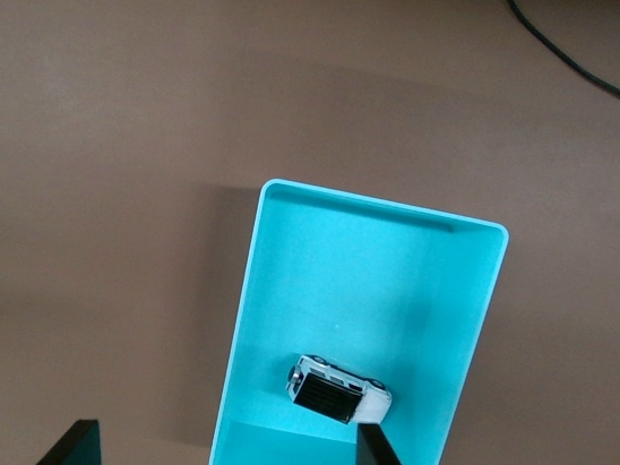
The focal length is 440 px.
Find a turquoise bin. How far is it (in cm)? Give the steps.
Location: (375, 285)
Edge pixels: (235, 325), (466, 371)
Apparent size = sqrt((466 - 235)^2 + (371 - 325)^2) = 236 px
True size: about 25.4 cm
Depth = focal length * true size / apparent size = 440 * 25.4 / 236 = 47.4 cm
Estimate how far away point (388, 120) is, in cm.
47.8
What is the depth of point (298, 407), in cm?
54.2
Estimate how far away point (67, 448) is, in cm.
12.8
